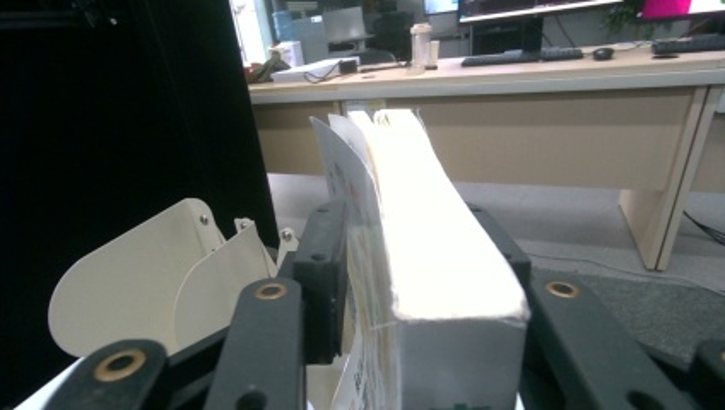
For the log: distance between pixel [609, 257] and pixel [272, 28], in cm? Just the number.
436.9
Depth-wise, pixel [445, 327] or pixel [110, 180]: which comes first?
pixel [445, 327]
please estimate depth for pixel [501, 217]
Answer in cm. Just the number.
189.6
If I'm looking through this camera, how far away is pixel [662, 89], in cm? Just the number.
112.6
How much distance separates the camera from pixel [272, 28], in cm? Just the number.
451.6
